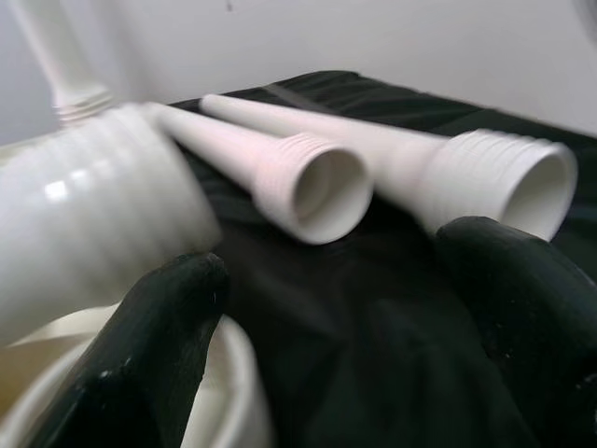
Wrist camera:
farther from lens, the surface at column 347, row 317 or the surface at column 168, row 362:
The surface at column 347, row 317.
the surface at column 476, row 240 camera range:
8.1 cm.
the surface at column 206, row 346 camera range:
9.1 cm.
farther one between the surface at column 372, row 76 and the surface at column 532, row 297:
The surface at column 372, row 76.
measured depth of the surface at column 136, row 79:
50.7 cm.
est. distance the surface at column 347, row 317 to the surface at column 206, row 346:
7.2 cm.
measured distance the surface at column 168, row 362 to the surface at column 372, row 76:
59.7 cm.
